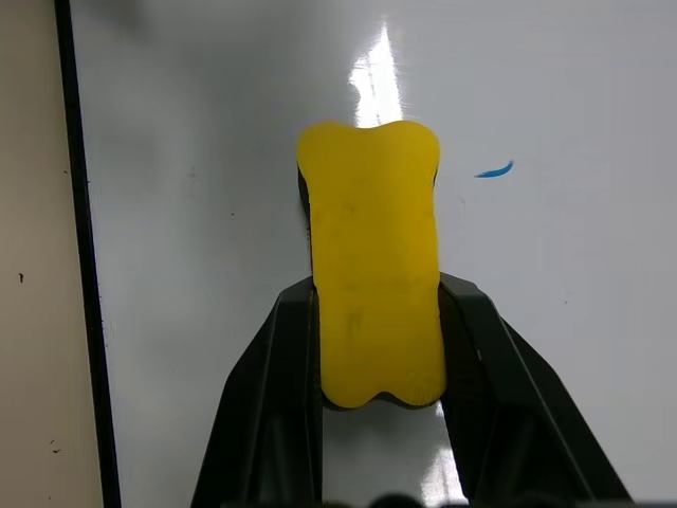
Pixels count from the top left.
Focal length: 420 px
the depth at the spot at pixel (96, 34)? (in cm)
I'd say 12.6 centimetres.
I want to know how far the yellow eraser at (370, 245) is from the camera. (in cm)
I'd say 9.0 centimetres.
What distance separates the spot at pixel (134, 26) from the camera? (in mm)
The depth is 126 millimetres.
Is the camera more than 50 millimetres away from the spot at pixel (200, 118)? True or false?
true
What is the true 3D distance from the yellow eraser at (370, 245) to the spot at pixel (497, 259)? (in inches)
~1.8 inches
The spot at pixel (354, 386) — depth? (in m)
The spot at pixel (354, 386) sits about 0.082 metres away.
